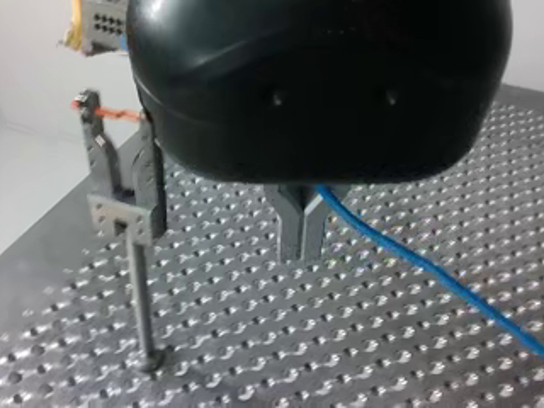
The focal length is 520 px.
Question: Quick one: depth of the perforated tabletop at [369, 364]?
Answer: About 31.1 centimetres.

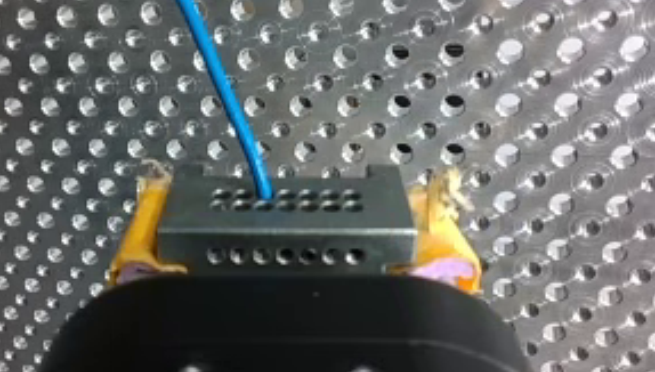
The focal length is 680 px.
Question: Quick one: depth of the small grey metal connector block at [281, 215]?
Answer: About 11.9 centimetres.

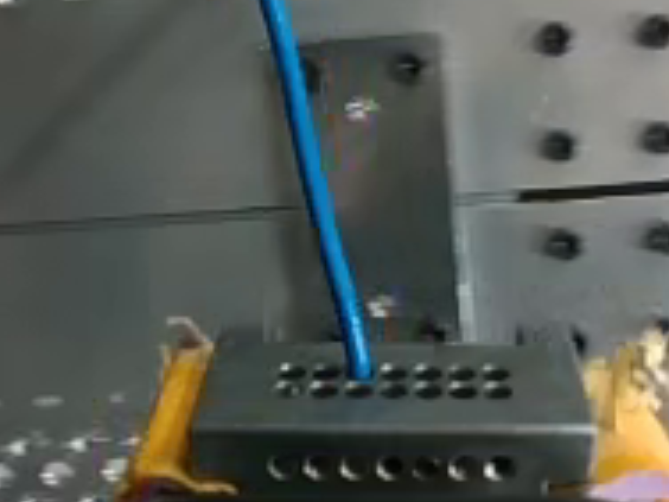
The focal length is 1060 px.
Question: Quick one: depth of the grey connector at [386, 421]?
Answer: About 11.5 centimetres.

